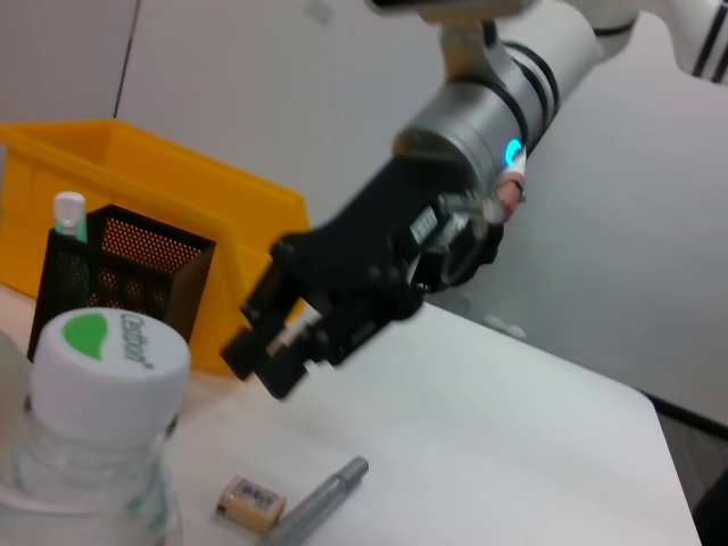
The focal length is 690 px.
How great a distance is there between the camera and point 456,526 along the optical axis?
1.412ft

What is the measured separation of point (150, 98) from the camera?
82.2 cm

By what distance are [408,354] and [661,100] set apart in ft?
7.189

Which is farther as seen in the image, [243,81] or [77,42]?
[243,81]

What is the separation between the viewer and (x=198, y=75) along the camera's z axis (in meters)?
0.808

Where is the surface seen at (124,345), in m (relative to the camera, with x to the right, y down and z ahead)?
(-0.049, 0.015, 0.149)

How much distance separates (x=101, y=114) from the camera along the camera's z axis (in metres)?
0.796

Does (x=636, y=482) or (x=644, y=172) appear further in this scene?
(x=644, y=172)

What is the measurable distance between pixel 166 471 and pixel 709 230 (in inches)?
109.80

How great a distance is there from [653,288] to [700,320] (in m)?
0.226

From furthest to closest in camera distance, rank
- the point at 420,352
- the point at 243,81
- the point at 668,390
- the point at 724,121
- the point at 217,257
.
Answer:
the point at 668,390, the point at 724,121, the point at 243,81, the point at 420,352, the point at 217,257

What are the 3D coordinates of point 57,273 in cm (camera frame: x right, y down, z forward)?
(-15.8, -0.1, 37.2)

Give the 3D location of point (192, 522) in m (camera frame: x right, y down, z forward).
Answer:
(-0.084, 0.128, 0.360)

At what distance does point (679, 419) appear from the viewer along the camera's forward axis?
290.0 cm

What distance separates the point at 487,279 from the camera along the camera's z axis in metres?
2.800

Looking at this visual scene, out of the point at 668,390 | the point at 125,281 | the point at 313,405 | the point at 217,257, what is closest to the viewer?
the point at 125,281

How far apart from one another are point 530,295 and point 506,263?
168 millimetres

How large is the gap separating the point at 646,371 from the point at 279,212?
262.5 cm

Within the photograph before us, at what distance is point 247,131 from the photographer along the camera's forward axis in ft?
2.695

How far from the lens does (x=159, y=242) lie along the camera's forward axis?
1.418ft

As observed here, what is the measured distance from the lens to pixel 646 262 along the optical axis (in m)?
2.676

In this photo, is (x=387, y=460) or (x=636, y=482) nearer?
(x=387, y=460)

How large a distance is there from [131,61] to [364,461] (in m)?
0.585
